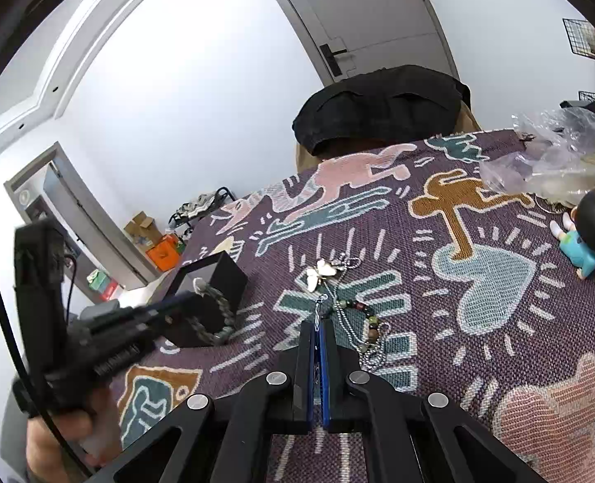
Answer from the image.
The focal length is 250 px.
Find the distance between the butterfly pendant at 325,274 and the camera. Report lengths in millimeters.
286

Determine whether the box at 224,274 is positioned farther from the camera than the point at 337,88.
no

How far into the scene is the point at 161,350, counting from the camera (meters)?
0.340

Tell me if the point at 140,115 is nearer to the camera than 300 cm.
yes

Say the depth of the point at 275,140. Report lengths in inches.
67.9

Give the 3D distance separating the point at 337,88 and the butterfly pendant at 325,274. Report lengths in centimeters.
60.0

